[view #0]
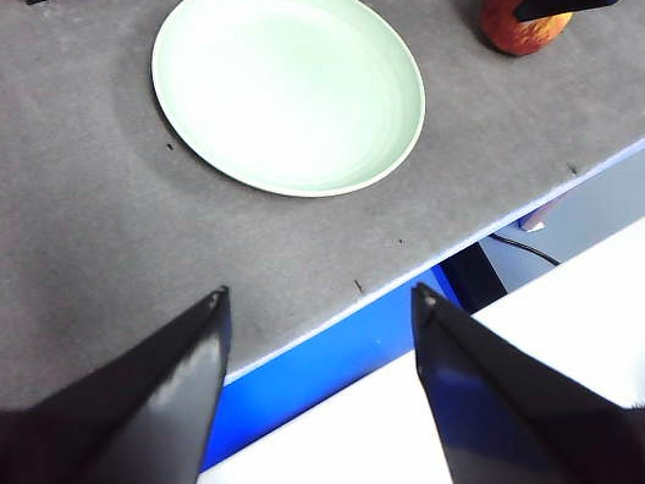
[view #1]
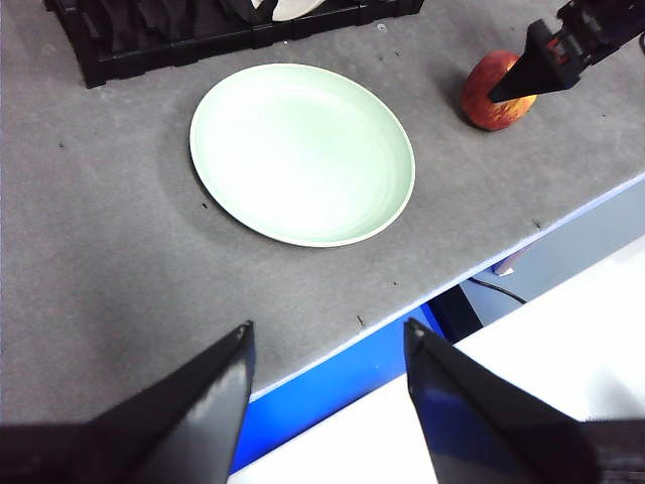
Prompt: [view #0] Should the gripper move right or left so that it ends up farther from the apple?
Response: left

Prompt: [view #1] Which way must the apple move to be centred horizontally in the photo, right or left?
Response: left

